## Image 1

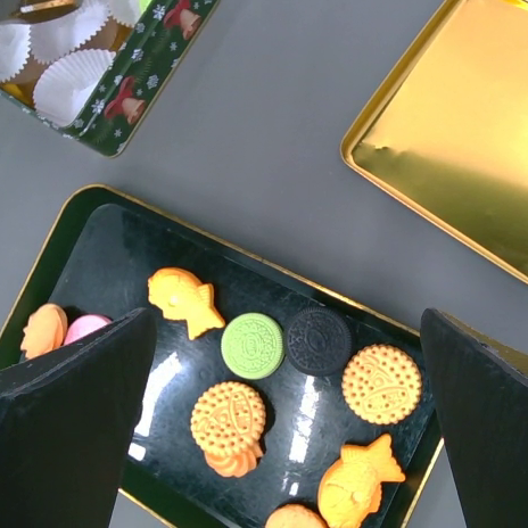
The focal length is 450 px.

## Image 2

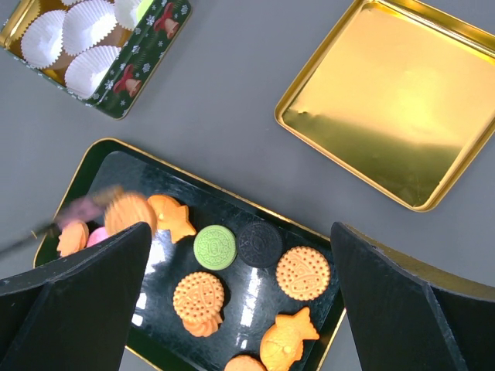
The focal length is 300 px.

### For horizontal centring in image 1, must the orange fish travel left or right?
right

